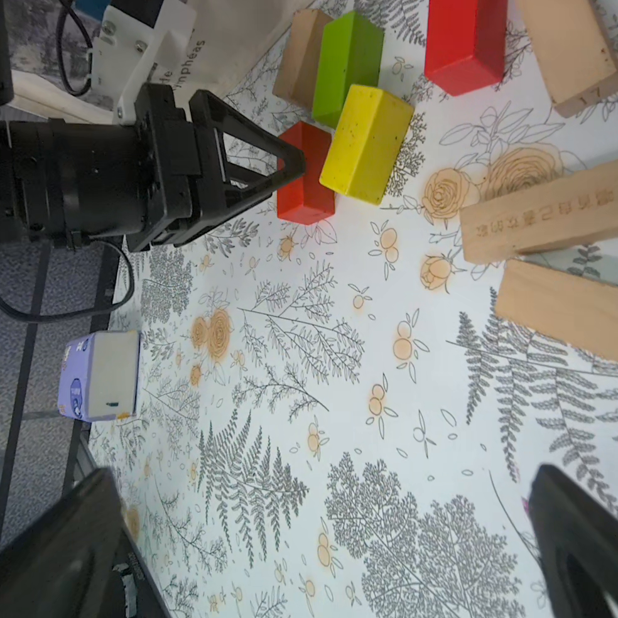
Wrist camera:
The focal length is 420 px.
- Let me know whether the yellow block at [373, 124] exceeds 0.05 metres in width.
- no
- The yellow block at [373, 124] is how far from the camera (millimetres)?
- The depth is 240 millimetres.
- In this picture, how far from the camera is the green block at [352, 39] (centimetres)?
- About 26.4 centimetres.
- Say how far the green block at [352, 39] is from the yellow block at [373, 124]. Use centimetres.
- Around 6.1 centimetres, point to point.
